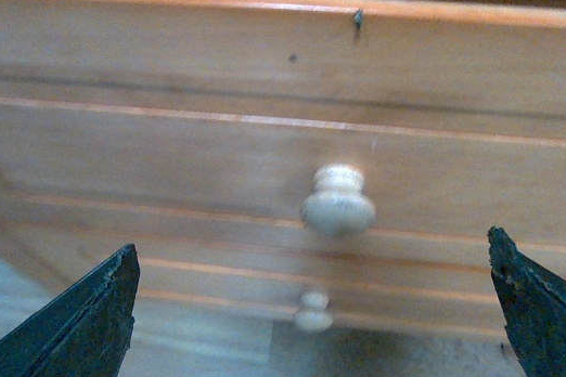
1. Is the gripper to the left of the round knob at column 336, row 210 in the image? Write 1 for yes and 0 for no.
1
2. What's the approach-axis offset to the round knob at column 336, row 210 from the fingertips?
roughly 4.0cm
